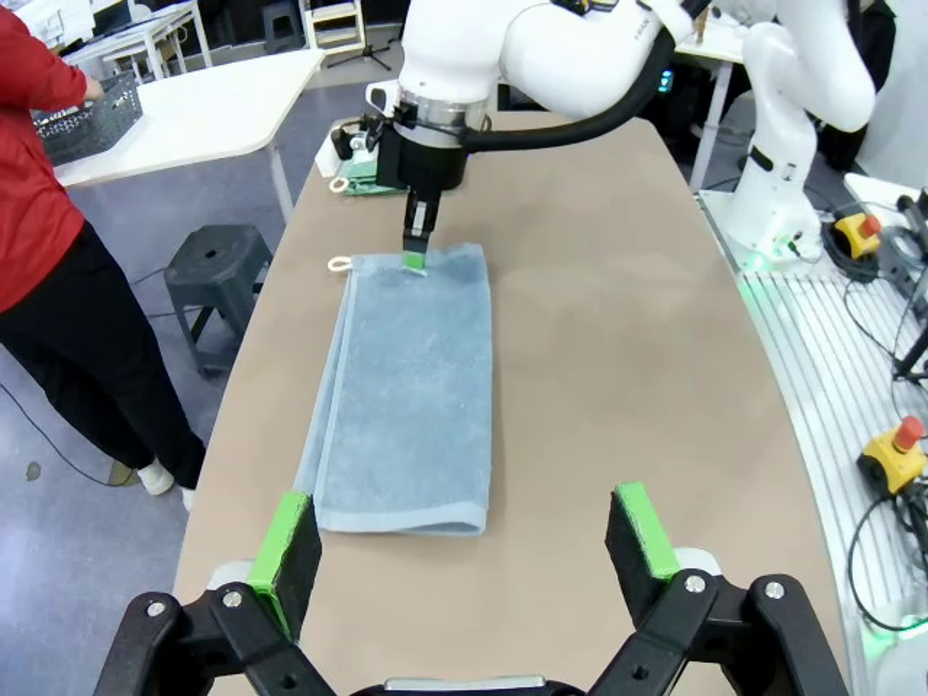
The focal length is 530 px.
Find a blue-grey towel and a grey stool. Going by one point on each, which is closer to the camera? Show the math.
Blue-grey towel: at (400, 431), depth ≈ 48.8 cm
Grey stool: at (210, 274), depth ≈ 133.2 cm
Comparison: 48.8 < 133.2
Answer: blue-grey towel
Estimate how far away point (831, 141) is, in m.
2.542
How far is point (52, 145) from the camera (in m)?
0.941
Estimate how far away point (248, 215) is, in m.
2.251
